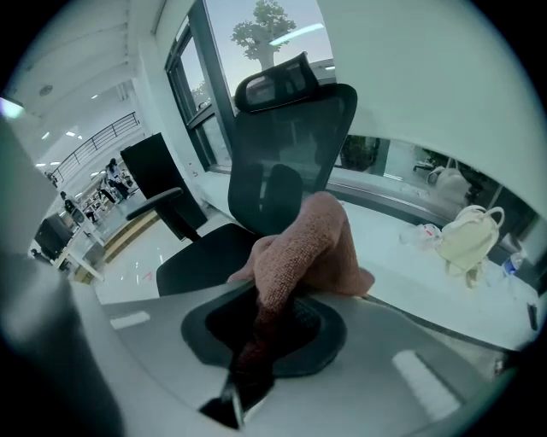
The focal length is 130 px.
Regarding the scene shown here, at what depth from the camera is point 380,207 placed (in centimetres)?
51.4

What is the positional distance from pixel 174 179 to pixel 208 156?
78.9cm

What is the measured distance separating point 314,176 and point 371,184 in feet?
1.69

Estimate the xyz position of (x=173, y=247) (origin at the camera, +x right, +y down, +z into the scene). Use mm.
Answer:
(-1123, 383, 1264)

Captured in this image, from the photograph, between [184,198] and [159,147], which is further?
[184,198]

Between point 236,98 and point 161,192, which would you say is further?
point 161,192

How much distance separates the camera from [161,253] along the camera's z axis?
1.23m

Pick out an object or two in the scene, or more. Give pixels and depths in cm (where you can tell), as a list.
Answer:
- chair (281, 171): 41.6 cm
- cloth (308, 248)

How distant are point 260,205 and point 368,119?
0.48 m

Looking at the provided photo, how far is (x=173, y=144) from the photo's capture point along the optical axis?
1286 millimetres

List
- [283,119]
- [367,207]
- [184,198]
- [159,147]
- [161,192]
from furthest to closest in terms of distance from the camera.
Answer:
[184,198]
[161,192]
[159,147]
[367,207]
[283,119]

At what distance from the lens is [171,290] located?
36.4 cm

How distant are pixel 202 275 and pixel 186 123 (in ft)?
6.07

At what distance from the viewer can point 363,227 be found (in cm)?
50.6

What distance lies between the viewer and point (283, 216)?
433mm

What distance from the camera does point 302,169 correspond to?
0.37m

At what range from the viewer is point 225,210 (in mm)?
1281

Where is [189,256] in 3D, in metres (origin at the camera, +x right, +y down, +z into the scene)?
(-0.345, 0.176, 0.478)
